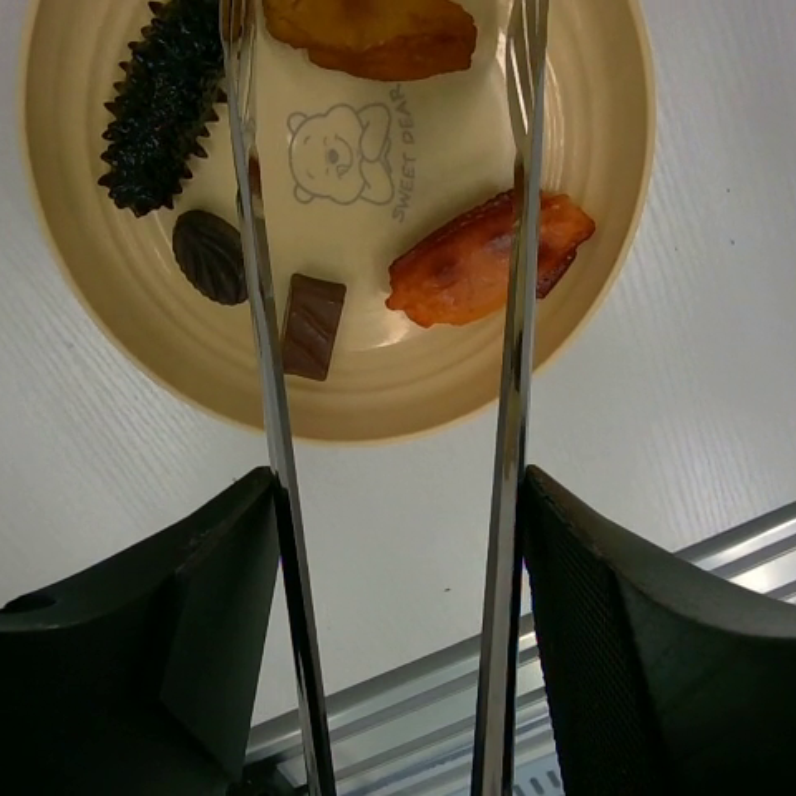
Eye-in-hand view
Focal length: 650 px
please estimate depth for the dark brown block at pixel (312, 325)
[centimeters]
23.5 centimeters
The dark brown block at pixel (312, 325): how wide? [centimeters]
1.9 centimeters
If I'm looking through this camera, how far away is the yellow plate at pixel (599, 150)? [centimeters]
22.3 centimeters
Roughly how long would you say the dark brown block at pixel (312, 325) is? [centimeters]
3.6 centimeters
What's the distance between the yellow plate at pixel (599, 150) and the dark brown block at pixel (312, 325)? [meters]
0.117 meters
